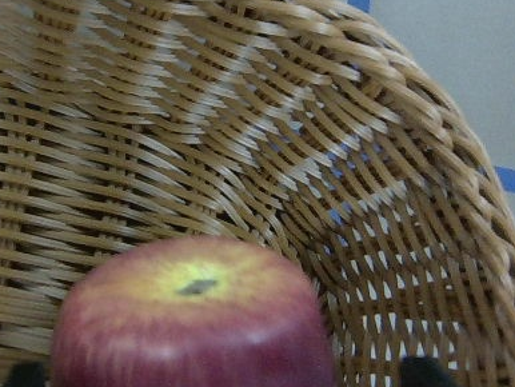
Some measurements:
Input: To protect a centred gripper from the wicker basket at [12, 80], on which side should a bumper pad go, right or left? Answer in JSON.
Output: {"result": "left"}
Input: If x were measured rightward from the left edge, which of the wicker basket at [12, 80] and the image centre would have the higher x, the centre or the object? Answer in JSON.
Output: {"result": "the centre"}
